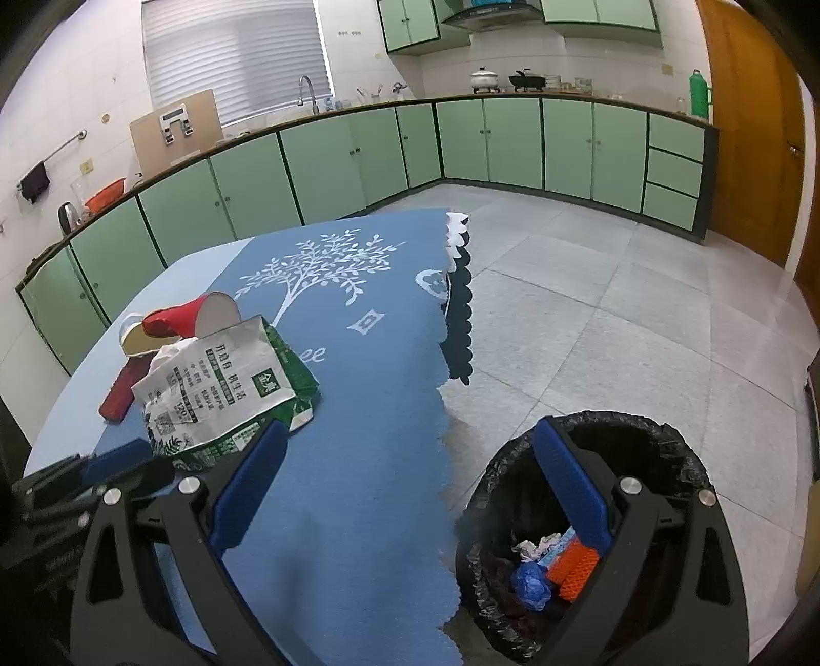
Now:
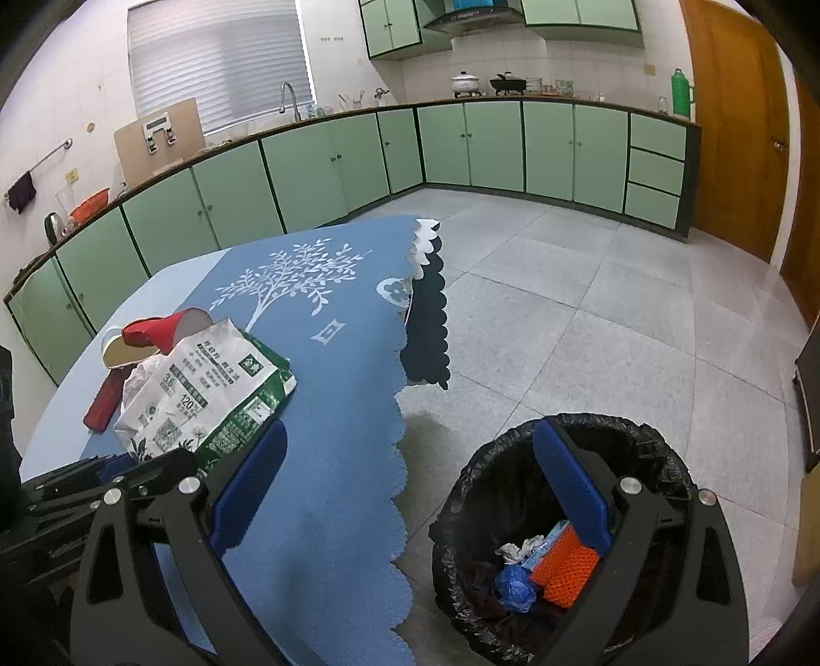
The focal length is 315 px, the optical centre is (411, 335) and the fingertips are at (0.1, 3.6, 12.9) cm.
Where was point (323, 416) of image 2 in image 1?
[368, 408]
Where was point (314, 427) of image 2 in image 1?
[360, 418]
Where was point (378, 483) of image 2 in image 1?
[428, 477]
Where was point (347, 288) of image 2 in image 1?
[382, 278]
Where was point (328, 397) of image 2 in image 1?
[372, 388]
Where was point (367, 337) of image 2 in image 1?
[410, 328]
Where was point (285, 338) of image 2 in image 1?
[319, 327]
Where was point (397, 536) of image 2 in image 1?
[444, 532]
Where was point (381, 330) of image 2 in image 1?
[424, 321]
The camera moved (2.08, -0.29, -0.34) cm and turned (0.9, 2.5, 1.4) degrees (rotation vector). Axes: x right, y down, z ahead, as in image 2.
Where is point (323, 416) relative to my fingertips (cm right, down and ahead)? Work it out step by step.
Match in image 1: (368, 408)
Lens distortion: too large to triangulate
Depth ≈ 17.8 cm
Right of the camera ≈ -5.2 cm
Down from the camera ≈ 4.8 cm
From the fingertips = (right, down, depth) - fingertips = (-5.2, 4.8, 17.8) - (0.1, 3.6, 12.9) = (-5.3, 1.2, 4.9) cm
Between the fingers? no
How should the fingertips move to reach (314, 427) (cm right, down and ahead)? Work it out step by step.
Match in image 1: (360, 418)
Lens distortion: too large to triangulate
Depth ≈ 17.3 cm
Right of the camera ≈ -5.6 cm
Down from the camera ≈ 5.4 cm
From the fingertips = (right, down, depth) - fingertips = (-5.6, 5.4, 17.3) - (0.1, 3.6, 12.9) = (-5.7, 1.8, 4.4) cm
Between the fingers? no
